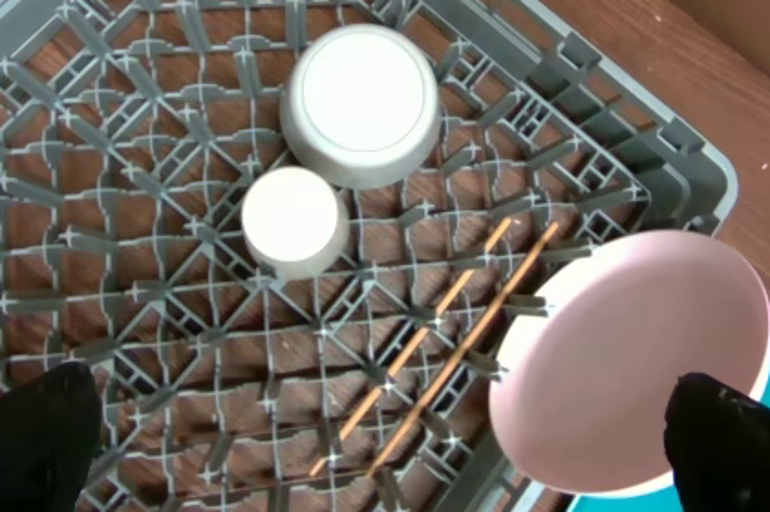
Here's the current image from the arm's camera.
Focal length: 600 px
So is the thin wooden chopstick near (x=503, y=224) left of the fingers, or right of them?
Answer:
Easy: right.
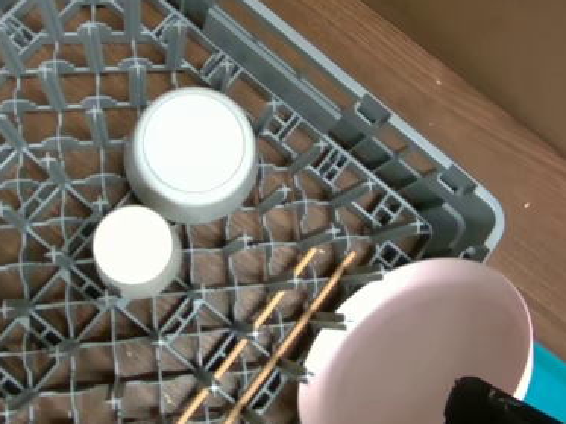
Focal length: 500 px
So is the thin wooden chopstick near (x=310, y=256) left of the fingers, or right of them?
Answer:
Easy: right.
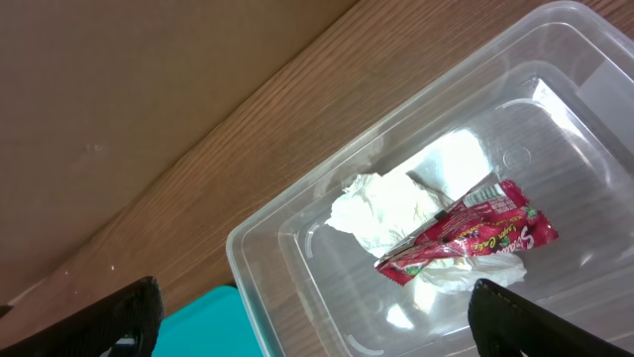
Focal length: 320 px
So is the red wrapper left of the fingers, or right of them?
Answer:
Easy: right.
